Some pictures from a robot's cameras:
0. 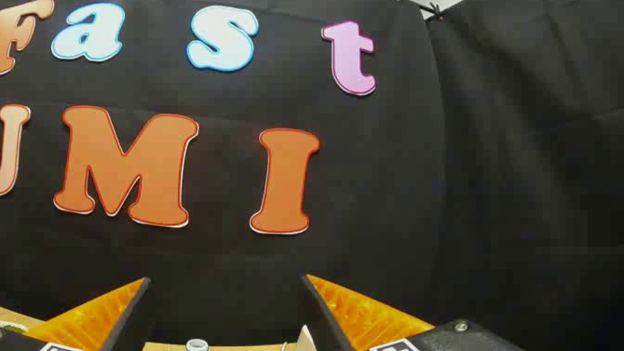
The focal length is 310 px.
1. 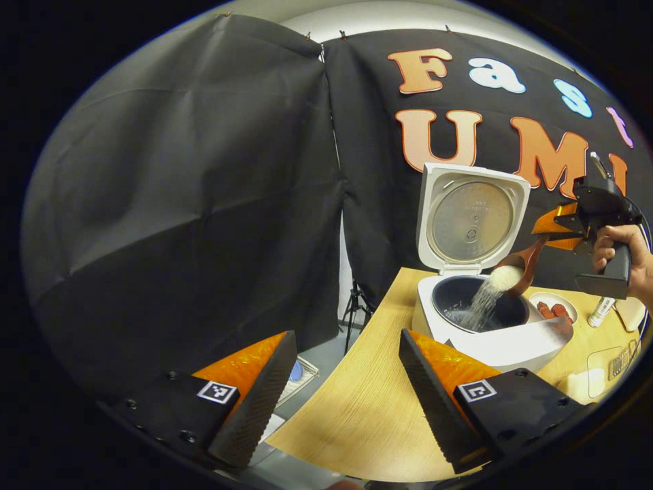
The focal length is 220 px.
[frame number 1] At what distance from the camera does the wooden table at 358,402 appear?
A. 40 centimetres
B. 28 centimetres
B
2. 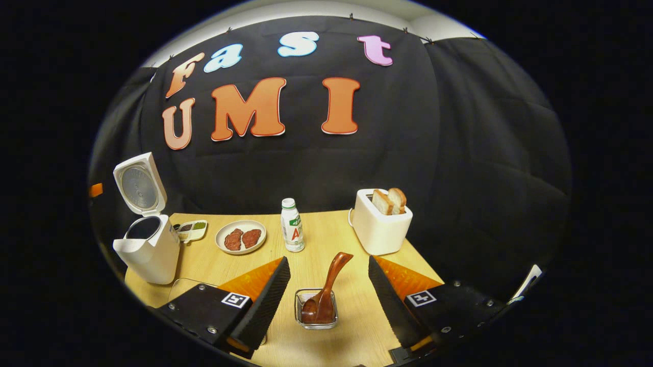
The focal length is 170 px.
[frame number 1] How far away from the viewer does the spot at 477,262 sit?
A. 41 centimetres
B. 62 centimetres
A
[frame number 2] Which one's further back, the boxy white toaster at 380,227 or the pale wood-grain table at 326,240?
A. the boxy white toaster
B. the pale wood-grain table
B
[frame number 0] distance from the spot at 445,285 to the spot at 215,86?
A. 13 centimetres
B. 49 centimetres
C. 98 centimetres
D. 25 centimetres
C
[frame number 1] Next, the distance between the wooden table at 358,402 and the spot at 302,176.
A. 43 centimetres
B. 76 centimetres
B
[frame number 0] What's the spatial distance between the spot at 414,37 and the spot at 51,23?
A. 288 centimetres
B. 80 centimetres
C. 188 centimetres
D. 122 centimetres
D
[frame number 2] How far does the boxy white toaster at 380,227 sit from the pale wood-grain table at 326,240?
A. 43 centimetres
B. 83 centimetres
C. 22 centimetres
C
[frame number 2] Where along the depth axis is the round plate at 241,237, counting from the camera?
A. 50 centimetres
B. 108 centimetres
A
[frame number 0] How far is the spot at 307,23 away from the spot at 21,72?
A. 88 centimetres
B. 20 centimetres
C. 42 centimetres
A
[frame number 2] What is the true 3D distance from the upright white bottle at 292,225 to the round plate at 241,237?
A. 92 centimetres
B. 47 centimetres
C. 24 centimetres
C
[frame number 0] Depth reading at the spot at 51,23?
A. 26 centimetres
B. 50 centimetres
B
